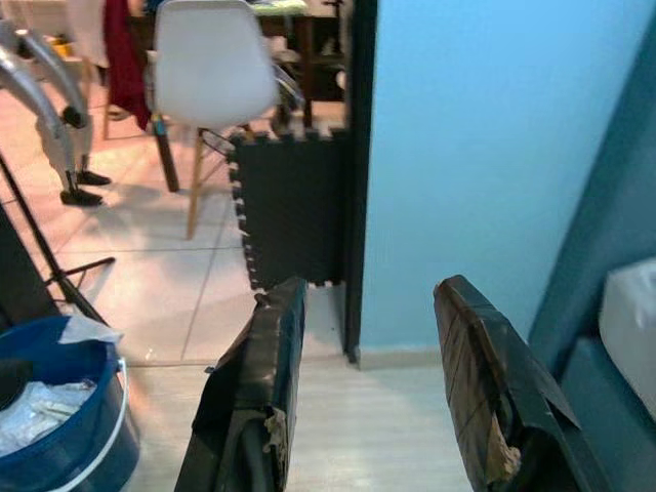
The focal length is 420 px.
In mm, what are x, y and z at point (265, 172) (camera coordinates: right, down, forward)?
(-140, -154, 927)

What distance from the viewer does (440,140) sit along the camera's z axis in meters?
0.701

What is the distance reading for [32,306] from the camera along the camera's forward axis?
39.08 inches

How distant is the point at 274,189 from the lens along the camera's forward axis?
962 mm

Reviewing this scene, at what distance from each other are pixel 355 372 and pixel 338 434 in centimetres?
16.6

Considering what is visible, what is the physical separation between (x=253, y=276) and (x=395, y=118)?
0.663 m

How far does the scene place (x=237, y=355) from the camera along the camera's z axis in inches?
2.83

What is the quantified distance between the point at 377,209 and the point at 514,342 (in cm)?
70.7

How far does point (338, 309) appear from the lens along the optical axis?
3.959 feet

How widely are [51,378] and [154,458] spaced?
0.271 m

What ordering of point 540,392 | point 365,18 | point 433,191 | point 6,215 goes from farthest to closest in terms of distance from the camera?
1. point 6,215
2. point 433,191
3. point 365,18
4. point 540,392

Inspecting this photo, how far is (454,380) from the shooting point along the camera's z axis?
3.47 inches

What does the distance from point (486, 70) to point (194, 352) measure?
911mm

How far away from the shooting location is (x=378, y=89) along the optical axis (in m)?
0.658

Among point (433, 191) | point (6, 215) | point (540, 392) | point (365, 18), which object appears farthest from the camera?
point (6, 215)

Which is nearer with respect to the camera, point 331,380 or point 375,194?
point 375,194

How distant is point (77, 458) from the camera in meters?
0.701

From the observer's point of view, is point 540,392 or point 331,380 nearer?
point 540,392

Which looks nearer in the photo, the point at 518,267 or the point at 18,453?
the point at 18,453

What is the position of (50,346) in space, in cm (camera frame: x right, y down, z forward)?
(-57.4, 21.6, 85.6)

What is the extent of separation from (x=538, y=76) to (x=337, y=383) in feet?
2.440

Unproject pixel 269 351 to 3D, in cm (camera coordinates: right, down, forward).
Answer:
(-1.0, 1.9, 7.1)

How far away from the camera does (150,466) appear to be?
0.833 meters
